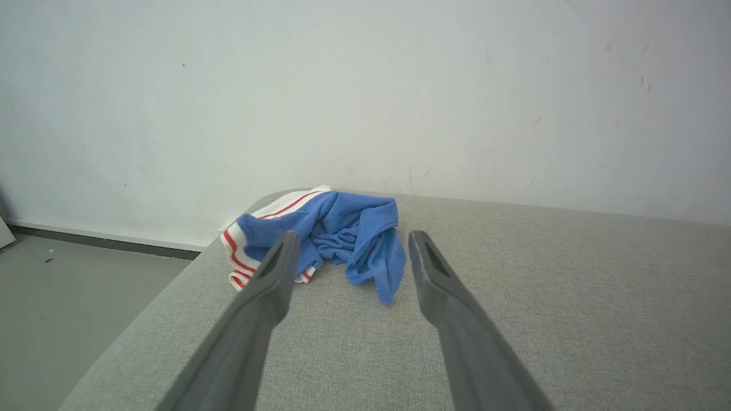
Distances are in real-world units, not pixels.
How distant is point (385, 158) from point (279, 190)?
293 mm

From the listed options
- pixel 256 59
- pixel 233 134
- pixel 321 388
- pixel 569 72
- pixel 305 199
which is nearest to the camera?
pixel 321 388

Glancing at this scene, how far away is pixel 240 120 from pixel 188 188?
0.945 ft

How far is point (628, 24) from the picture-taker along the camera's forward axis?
45.0cm

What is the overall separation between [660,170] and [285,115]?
799 mm

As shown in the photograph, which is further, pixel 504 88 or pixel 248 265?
pixel 504 88

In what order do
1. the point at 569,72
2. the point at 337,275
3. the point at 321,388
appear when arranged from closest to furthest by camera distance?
the point at 321,388, the point at 337,275, the point at 569,72

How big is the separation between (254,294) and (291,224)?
247mm

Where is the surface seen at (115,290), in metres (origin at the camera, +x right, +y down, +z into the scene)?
(-0.756, 0.277, 0.837)

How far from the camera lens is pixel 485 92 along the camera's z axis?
0.545 metres

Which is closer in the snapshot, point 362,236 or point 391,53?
point 362,236

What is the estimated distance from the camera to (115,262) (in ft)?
3.102

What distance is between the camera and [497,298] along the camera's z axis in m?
0.278

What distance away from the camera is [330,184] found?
0.705 m

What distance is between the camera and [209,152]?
0.724m

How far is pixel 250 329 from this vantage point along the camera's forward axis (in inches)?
2.61

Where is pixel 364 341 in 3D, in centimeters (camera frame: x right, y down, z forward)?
(0.0, 12.3, 24.5)

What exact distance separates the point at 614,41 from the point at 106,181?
4.238ft

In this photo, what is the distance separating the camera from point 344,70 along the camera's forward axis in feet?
1.882

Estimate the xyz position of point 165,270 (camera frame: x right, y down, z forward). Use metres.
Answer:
(-0.647, 0.231, 0.912)

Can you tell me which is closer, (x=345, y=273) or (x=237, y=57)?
(x=345, y=273)

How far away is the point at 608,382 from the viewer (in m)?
0.208

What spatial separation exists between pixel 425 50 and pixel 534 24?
18.9cm
